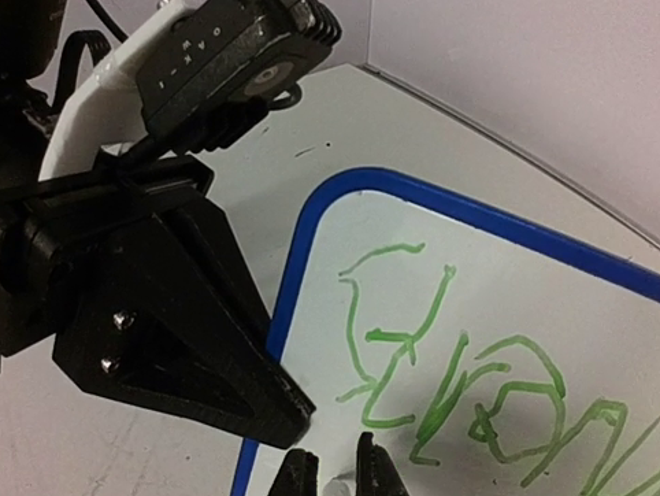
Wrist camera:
nearest pick (the point at (126,84), the point at (33,39)): point at (126,84)
measured distance the point at (390,250) to the point at (37,258) (centimeters): 9.3
the point at (37,154) depth from viewpoint (centimeters): 14.3
